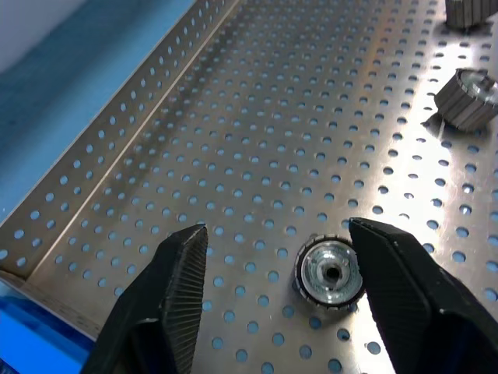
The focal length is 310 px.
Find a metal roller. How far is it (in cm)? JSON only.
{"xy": [465, 101], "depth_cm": 19.2}
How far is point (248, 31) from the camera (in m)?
0.316
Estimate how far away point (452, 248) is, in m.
0.165
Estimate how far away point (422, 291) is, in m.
0.065
